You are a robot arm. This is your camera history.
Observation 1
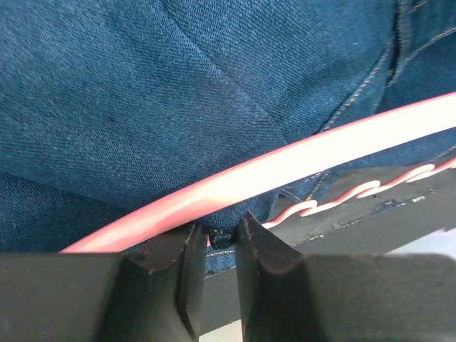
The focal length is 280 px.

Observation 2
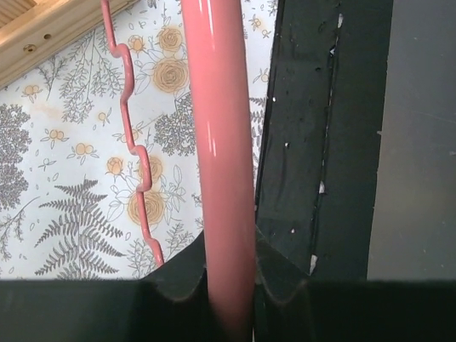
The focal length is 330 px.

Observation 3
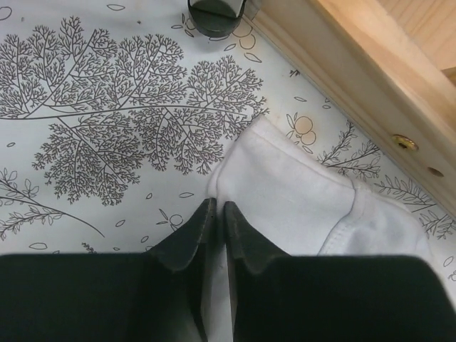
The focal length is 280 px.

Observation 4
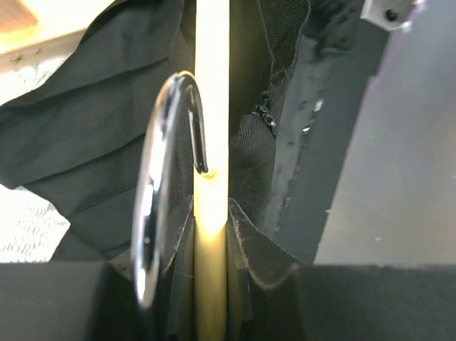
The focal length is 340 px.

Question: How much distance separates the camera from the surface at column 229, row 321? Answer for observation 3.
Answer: Around 0.17 m.

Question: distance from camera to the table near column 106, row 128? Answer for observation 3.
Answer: Around 0.14 m.

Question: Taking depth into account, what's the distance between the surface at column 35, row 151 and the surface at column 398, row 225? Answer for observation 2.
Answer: Around 0.40 m.

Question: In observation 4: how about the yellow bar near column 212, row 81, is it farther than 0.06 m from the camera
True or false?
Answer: True.

